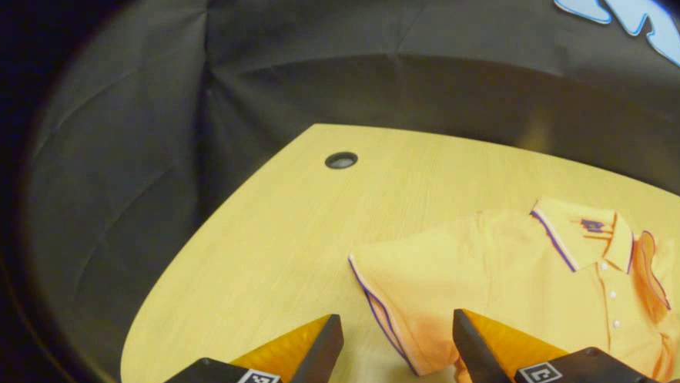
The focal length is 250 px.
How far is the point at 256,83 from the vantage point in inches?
23.92

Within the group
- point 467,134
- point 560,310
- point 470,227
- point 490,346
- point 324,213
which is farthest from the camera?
point 467,134

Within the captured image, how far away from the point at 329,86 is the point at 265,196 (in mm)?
332

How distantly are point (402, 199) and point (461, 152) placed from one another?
19.1cm

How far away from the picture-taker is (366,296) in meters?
0.222

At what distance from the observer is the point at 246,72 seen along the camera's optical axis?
1.954 feet

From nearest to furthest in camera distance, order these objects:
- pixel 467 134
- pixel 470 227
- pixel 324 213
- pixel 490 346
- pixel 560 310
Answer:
pixel 490 346 < pixel 560 310 < pixel 470 227 < pixel 324 213 < pixel 467 134

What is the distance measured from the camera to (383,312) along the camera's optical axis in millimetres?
199

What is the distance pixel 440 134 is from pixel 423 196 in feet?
0.792

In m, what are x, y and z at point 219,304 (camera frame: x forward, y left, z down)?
(0.235, 0.148, 0.140)

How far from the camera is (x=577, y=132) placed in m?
0.319

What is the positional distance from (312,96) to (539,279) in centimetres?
61.0

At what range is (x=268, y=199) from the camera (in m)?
0.383

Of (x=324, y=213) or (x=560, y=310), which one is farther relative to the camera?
(x=324, y=213)

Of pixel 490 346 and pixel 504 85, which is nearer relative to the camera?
pixel 490 346

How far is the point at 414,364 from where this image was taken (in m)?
0.147

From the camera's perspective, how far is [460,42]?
34.7 cm

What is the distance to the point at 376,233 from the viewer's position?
290 millimetres

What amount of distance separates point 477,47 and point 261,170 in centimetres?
49.1

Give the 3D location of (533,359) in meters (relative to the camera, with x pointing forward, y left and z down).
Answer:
(0.052, -0.072, 0.077)

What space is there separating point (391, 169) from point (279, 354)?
1.177 ft

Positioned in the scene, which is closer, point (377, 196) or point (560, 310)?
point (560, 310)

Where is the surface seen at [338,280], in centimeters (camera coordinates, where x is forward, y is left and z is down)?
(24.4, 0.5, 10.6)
